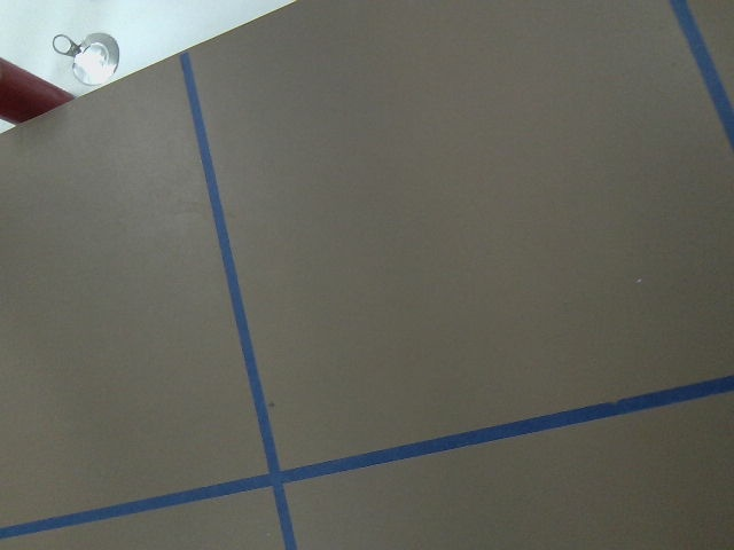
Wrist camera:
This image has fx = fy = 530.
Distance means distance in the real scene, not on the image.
Please estimate how far the spot at pixel (468, 249) lies from the spot at pixel (544, 112). Roughly is fine. Use a full sentence.
Measured in 3D, the distance from the spot at pixel (468, 249) to the spot at pixel (544, 112) is 12 cm.
how far away is the spot at pixel (63, 167) from the spot at pixel (90, 334)
Roughly is fine. Use a full sentence.
Between the spot at pixel (90, 334) and the spot at pixel (63, 167), the distance is 17 cm.
What distance separates the spot at pixel (387, 38) from the spot at pixel (427, 32)? Roughly is fine. Use a full sentence.
The distance from the spot at pixel (387, 38) to the spot at pixel (427, 32) is 3 cm.
Relative to the camera, is the spot at pixel (90, 334) farther off than the spot at pixel (468, 249)? Answer yes or no.
yes
Which is further into the scene, the spot at pixel (63, 167) or the spot at pixel (544, 112)? Use a full sentence.
Looking at the spot at pixel (63, 167) and the spot at pixel (544, 112), the one further back is the spot at pixel (63, 167).
Who's closer to the camera, the spot at pixel (4, 68) or the spot at pixel (427, 32)? Use a full sentence.
Out of the spot at pixel (4, 68) and the spot at pixel (427, 32), closest to the camera is the spot at pixel (427, 32).
is the camera less than 20 cm away from the spot at pixel (387, 38)
Answer yes or no.
no
